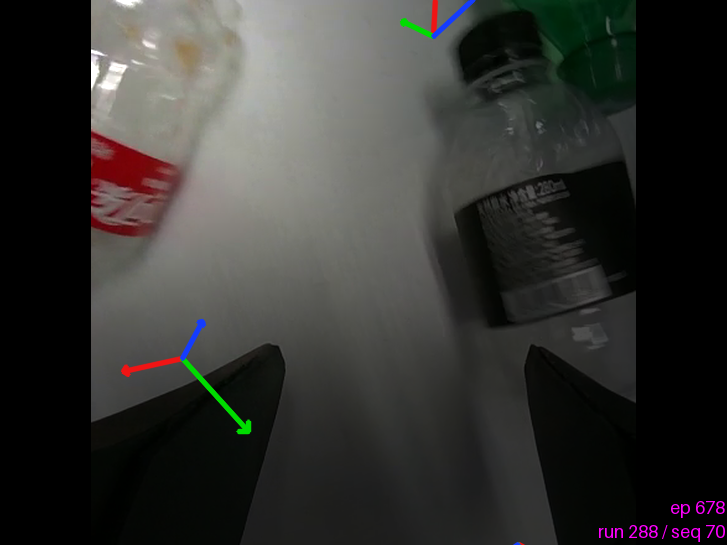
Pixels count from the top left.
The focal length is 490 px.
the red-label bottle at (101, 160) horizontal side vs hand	left
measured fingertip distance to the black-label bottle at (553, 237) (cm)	6
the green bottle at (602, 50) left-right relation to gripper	right
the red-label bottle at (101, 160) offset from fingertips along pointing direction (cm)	5
